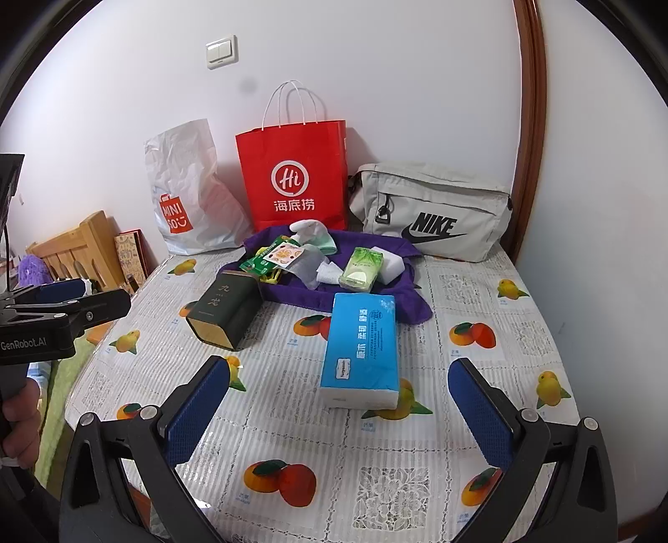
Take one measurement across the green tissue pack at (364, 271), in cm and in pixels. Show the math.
True size ≈ 5.5 cm
Opposite edges: (347, 262), (377, 278)
Size in pixels = √((377 - 347)² + (278 - 262)²) = 34 px
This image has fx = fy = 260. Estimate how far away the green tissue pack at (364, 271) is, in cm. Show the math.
Distance = focal length × true size / size in pixels = 260 × 5.5 / 34 = 42.1 cm
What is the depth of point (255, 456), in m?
0.241
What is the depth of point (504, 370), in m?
0.309
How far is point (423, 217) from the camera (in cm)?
49.2
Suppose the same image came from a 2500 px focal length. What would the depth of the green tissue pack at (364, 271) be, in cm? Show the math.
Distance = focal length × true size / size in pixels = 2500 × 5.5 / 34 = 404.4 cm
